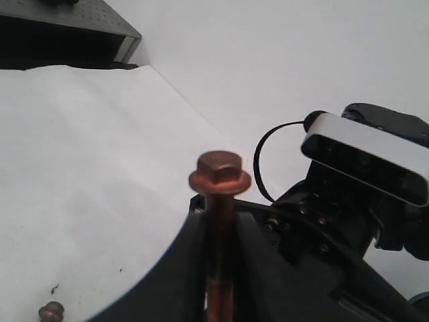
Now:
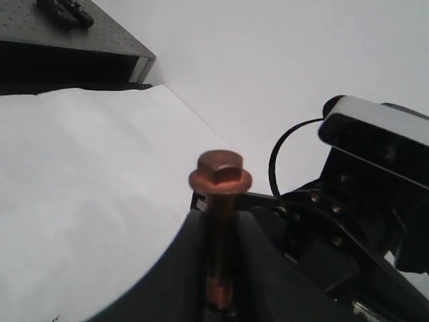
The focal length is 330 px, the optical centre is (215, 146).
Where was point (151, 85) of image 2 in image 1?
[136, 65]
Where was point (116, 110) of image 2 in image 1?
[104, 89]
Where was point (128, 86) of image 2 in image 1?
[113, 65]
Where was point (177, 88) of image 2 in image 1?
[164, 69]
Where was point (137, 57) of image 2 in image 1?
[124, 36]
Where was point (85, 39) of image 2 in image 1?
[71, 15]
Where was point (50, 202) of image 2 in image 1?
[44, 178]
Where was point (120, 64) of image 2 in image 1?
[106, 43]
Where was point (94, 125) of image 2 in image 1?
[82, 103]
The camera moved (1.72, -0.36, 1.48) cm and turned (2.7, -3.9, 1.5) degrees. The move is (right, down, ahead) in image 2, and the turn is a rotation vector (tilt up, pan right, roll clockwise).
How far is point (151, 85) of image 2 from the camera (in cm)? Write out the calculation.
Match in image 1: (136, 65)
Lens distortion: small
Without the rotation = (136, 65) rotated by (-2.7, 3.9, -1.5) degrees = (158, 84)
Parallax in x = 158 − 151 = 7 px, too small to triangulate
Estimated depth ≈ 83.5 cm
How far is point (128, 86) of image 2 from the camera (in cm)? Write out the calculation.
Match in image 1: (113, 65)
Lens distortion: small
Without the rotation = (113, 65) rotated by (-2.7, 3.9, -1.5) degrees = (136, 85)
Parallax in x = 136 − 128 = 8 px, too small to triangulate
Estimated depth ≈ 75.8 cm
